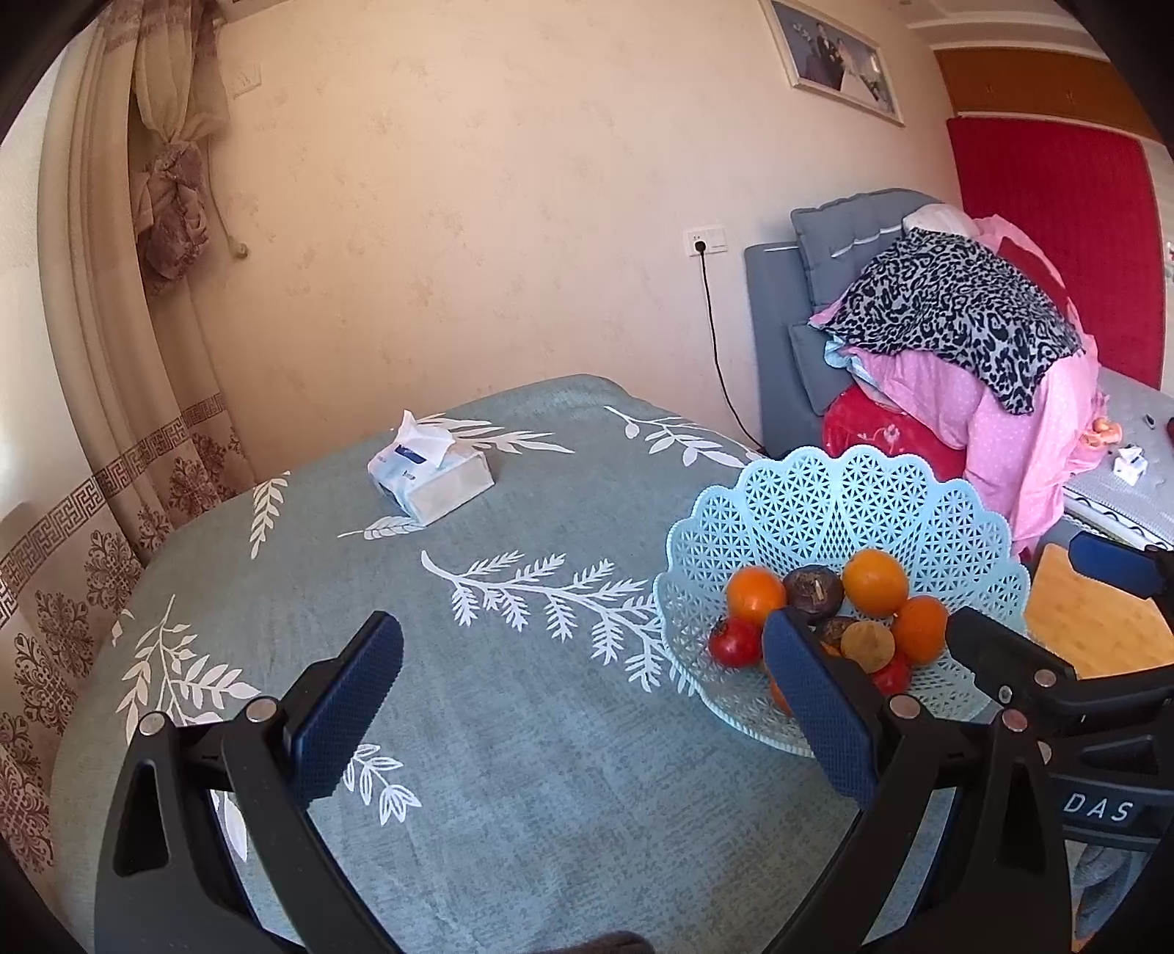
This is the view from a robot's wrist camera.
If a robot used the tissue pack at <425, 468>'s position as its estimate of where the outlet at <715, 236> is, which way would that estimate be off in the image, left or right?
left

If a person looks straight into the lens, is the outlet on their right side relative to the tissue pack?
no

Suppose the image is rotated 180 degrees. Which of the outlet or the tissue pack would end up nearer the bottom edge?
the outlet

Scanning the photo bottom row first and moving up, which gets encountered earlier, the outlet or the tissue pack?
the tissue pack

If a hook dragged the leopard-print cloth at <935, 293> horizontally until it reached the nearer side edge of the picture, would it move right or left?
right

